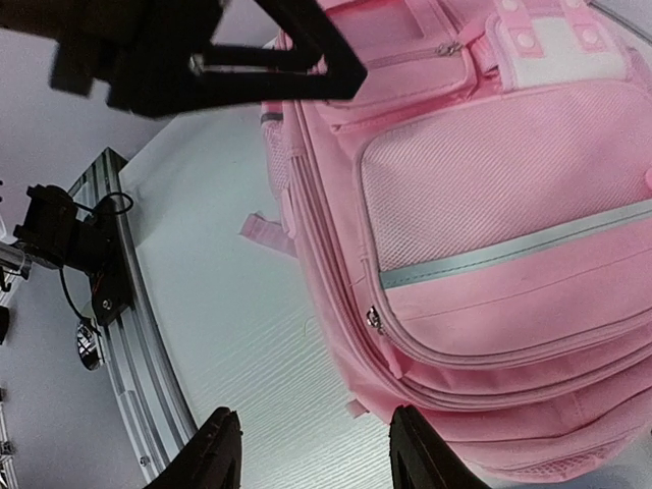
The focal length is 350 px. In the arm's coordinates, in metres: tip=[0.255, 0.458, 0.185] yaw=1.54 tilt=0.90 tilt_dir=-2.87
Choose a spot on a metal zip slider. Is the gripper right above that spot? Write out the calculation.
Metal zip slider: pixel (374, 321)
Spot straight below the gripper: (388, 399)
Offset right in the image: about -0.002 m
Offset up in the image: about 0.044 m
Image right, in the arm's axes = (cos(yaw), sin(yaw)) = (cos(1.54), sin(1.54)) = (0.031, 1.000)
Image up, in the arm's axes = (-sin(yaw), cos(yaw)) = (-1.000, 0.031)
Move = offset right * image right + offset up * image up = -0.002 * (0.031, 1.000) + 0.044 * (-1.000, 0.031) = (-0.044, -0.001) m
Goal = tip + move = (0.255, 0.458) + (-0.044, -0.001) = (0.211, 0.457) m
Length of the move = sqrt((-0.044)^2 + (-0.001)^2) = 0.044 m
Lined up (within 0.02 m)? 0.044 >= 0.02, so no
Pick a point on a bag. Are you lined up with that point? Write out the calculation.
Bag: pixel (465, 204)
Spot straight below the gripper: (388, 399)
Offset right in the image: about 0.055 m
Offset up in the image: about 0.101 m
Image right, in the arm's axes = (cos(yaw), sin(yaw)) = (cos(1.54), sin(1.54)) = (0.031, 1.000)
Image up, in the arm's axes = (-sin(yaw), cos(yaw)) = (-1.000, 0.031)
Move = offset right * image right + offset up * image up = 0.055 * (0.031, 1.000) + 0.101 * (-1.000, 0.031) = (-0.099, 0.058) m
Goal = tip + move = (0.255, 0.458) + (-0.099, 0.058) = (0.156, 0.516) m
Length of the move = sqrt((-0.099)^2 + 0.058^2) = 0.115 m
Lined up (within 0.02 m)? 0.115 >= 0.02, so no
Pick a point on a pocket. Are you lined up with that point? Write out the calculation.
Pocket: pixel (505, 208)
Spot straight below the gripper: (388, 399)
Offset right in the image: about 0.078 m
Offset up in the image: about 0.095 m
Image right, in the arm's axes = (cos(yaw), sin(yaw)) = (cos(1.54), sin(1.54)) = (0.031, 1.000)
Image up, in the arm's axes = (-sin(yaw), cos(yaw)) = (-1.000, 0.031)
Move = offset right * image right + offset up * image up = 0.078 * (0.031, 1.000) + 0.095 * (-1.000, 0.031) = (-0.093, 0.081) m
Goal = tip + move = (0.255, 0.458) + (-0.093, 0.081) = (0.162, 0.539) m
Length of the move = sqrt((-0.093)^2 + 0.081^2) = 0.123 m
Lined up (within 0.02 m)? 0.123 >= 0.02, so no
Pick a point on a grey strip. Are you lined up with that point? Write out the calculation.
Grey strip: pixel (510, 250)
Spot straight below the gripper: (388, 399)
Offset right in the image: about 0.076 m
Offset up in the image: about 0.071 m
Image right, in the arm's axes = (cos(yaw), sin(yaw)) = (cos(1.54), sin(1.54)) = (0.031, 1.000)
Image up, in the arm's axes = (-sin(yaw), cos(yaw)) = (-1.000, 0.031)
Move = offset right * image right + offset up * image up = 0.076 * (0.031, 1.000) + 0.071 * (-1.000, 0.031) = (-0.069, 0.078) m
Goal = tip + move = (0.255, 0.458) + (-0.069, 0.078) = (0.186, 0.536) m
Length of the move = sqrt((-0.069)^2 + 0.078^2) = 0.104 m
Lined up (within 0.02 m)? 0.104 >= 0.02, so no
